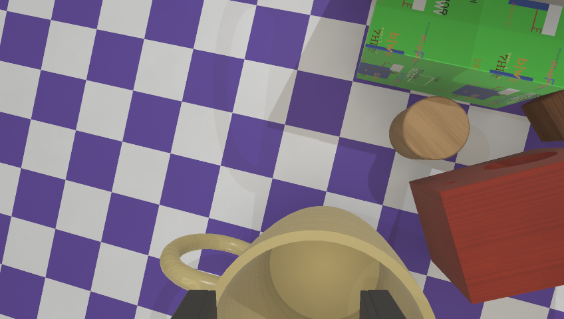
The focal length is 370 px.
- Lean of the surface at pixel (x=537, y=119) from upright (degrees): 0
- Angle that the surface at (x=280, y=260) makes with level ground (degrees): 0
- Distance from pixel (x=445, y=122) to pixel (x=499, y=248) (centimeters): 6.9
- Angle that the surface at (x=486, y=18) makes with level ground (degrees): 0
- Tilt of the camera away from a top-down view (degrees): 8
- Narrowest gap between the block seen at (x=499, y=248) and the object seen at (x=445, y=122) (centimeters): 1.3
